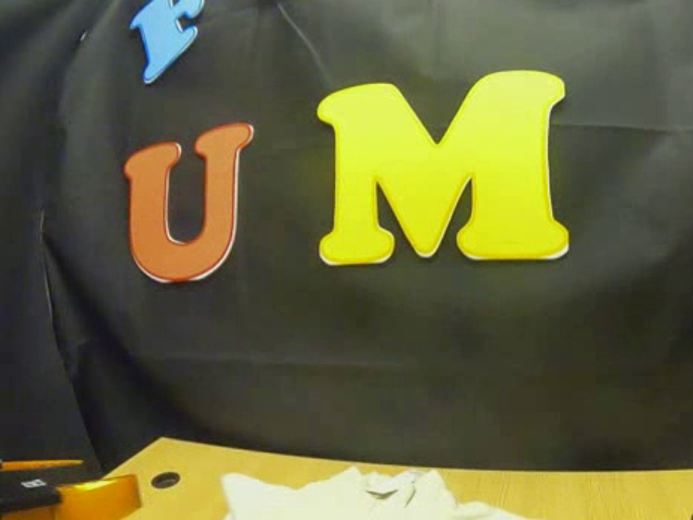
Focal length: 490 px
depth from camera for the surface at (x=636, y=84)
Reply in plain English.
The estimated depth of the surface at (x=636, y=84) from the camera is 55.0 centimetres.

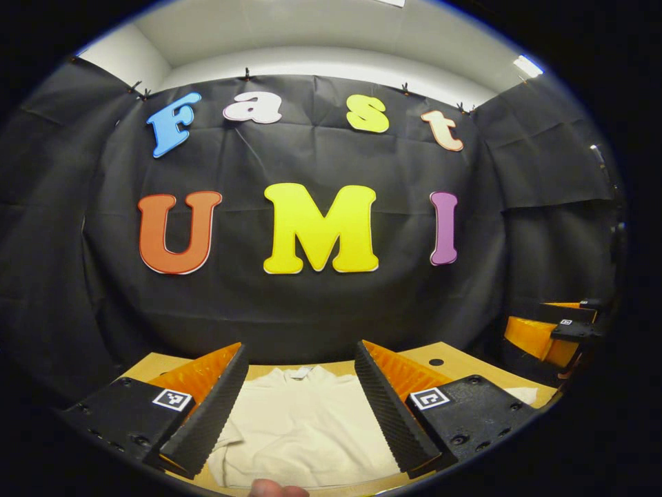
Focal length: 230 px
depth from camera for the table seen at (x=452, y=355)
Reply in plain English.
The estimated depth of the table seen at (x=452, y=355) from the camera is 61.0 centimetres.

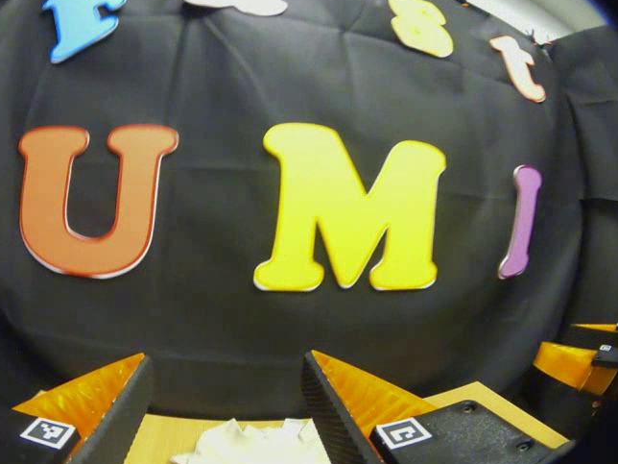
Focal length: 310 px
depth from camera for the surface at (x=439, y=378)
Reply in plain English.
The estimated depth of the surface at (x=439, y=378) from the camera is 60.7 centimetres.

